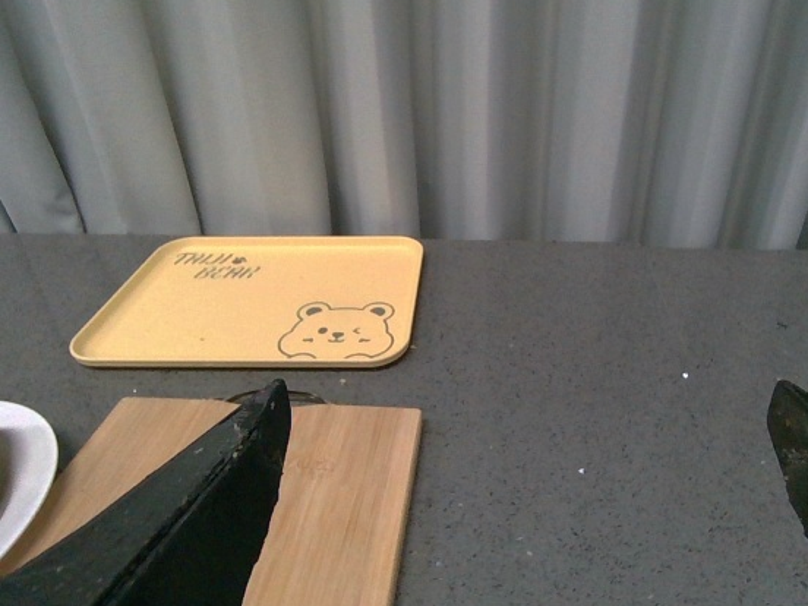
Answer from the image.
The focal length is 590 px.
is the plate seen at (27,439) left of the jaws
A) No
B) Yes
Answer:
B
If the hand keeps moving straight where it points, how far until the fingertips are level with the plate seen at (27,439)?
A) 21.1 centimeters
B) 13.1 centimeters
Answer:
A
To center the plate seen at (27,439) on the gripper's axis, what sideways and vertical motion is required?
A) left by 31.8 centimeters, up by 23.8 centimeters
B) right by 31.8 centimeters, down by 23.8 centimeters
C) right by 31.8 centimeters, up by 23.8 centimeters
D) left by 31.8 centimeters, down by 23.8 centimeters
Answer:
D
